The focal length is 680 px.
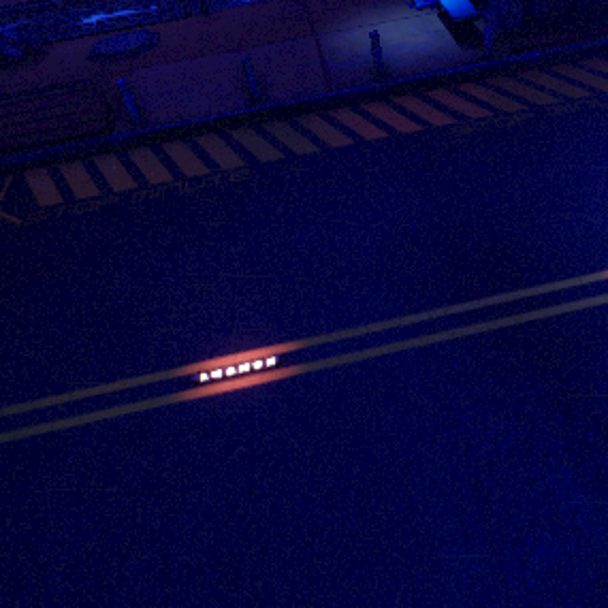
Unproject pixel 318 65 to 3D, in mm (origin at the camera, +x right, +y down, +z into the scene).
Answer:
(463, -5961, 16794)

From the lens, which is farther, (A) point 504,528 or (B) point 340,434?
(B) point 340,434

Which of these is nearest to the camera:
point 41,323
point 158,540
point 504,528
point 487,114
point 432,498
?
point 504,528

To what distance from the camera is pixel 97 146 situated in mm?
15892

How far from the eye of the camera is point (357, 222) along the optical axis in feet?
38.6

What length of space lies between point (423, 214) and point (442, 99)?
4.40 metres

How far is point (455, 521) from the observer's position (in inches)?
287

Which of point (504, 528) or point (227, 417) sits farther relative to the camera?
point (227, 417)

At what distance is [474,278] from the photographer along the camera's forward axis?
1004cm

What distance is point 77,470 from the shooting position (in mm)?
9108

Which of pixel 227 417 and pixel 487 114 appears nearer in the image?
pixel 227 417

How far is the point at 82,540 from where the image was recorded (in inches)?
328

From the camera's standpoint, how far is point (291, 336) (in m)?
10.0

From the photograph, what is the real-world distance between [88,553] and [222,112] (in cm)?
1042

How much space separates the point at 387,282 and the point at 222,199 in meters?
4.30

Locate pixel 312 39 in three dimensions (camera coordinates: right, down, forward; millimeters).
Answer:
(329, -7149, 18192)

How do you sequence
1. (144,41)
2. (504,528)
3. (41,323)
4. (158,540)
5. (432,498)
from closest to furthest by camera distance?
(504,528) < (432,498) < (158,540) < (41,323) < (144,41)

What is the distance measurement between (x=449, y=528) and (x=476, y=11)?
42.2ft

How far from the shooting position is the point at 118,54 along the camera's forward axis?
64.6 ft

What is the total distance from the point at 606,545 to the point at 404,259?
5376 millimetres

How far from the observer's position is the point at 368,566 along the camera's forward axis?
7.18m

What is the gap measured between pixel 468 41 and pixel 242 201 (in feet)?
24.9

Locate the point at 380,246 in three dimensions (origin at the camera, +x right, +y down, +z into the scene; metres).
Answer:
(1.33, -0.97, 11.13)
